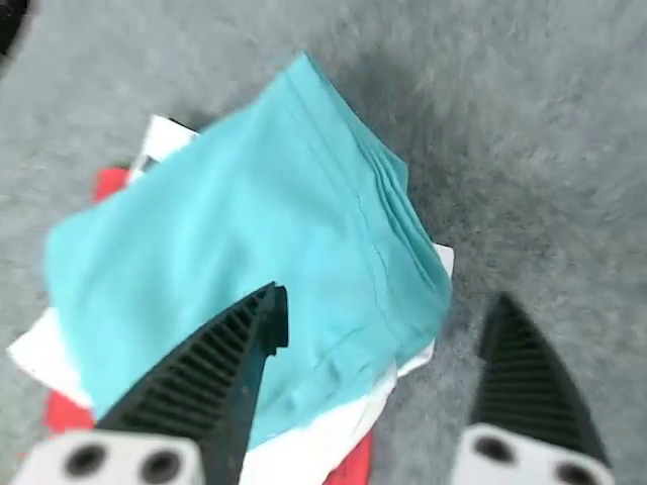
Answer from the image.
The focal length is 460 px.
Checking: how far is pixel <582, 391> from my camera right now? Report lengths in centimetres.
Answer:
Maybe 18.5 cm.
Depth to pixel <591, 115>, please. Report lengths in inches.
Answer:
I'd say 7.5 in.
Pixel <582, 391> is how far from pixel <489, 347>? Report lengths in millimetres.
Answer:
I'd say 109 mm.
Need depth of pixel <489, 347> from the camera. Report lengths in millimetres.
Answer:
It's 107 mm away.
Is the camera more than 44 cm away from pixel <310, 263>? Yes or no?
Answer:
no
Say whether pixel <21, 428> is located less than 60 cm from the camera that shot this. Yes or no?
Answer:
yes
